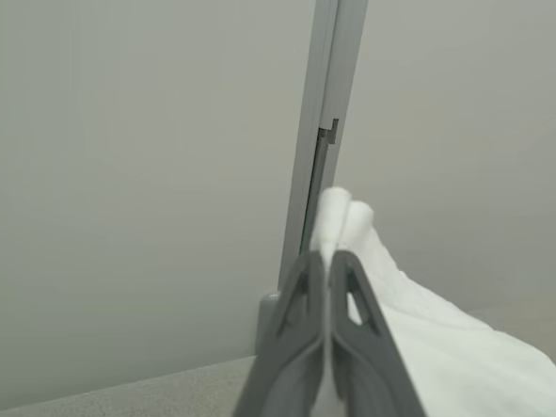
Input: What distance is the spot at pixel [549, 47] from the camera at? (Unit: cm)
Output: Close to 69.0cm.
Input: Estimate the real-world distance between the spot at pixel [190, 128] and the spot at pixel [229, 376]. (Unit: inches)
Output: Close to 11.4in.
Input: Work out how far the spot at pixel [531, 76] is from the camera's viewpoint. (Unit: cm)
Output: Its depth is about 70.2cm.
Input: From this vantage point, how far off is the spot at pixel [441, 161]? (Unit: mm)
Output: Around 714mm.
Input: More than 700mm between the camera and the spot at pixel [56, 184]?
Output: No
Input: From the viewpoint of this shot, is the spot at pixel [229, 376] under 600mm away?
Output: Yes
